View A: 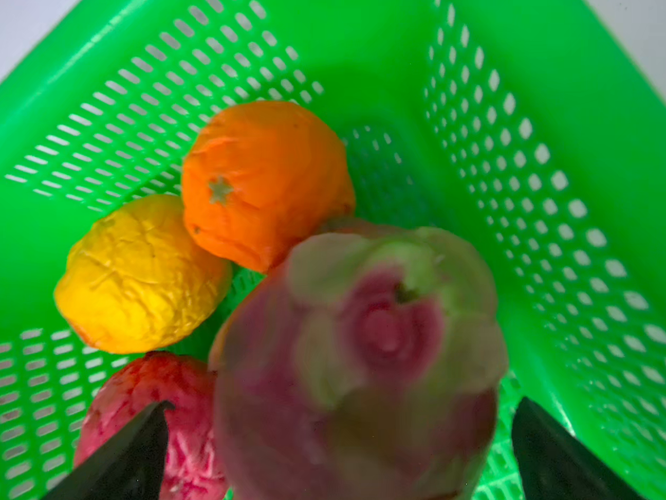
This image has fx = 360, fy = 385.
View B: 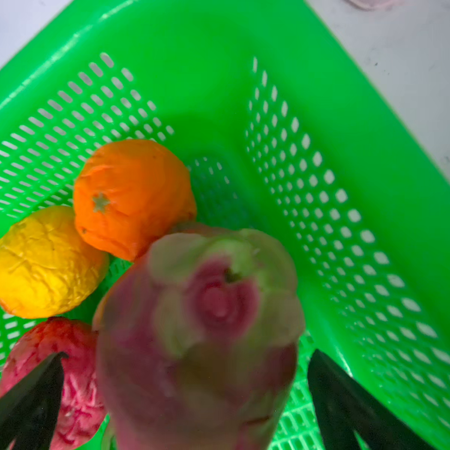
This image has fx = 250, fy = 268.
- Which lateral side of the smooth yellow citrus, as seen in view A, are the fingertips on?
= right
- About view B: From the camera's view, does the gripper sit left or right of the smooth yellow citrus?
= right
